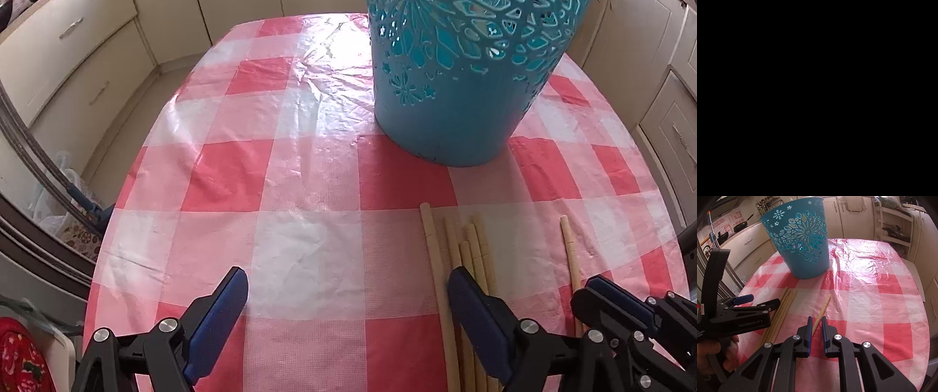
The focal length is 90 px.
Query: How much distance separates the camera from the single chopstick at <823, 308>? I need it in mm.
Result: 146 mm
Query: Would the table at <877, 301> be more than 70 mm from the camera in this shot? (Y/N)
Result: Y
Query: I'd like the distance from the camera to point <804, 355>. I need it in mm.
Result: 67 mm
Query: Find the distance between the teal basket at <802, 241> and the camera. I need it in mm.
Result: 129 mm
Query: What's the distance to point <819, 303> from the camera position? I need it in mm.
Result: 153 mm
Query: Along the viewing direction, how far away is point <751, 262>? I need it in mm.
Result: 963 mm
Query: Using depth, how far is the single chopstick at <823, 308> from the teal basket at <802, 241>? I need it in mm.
Result: 114 mm
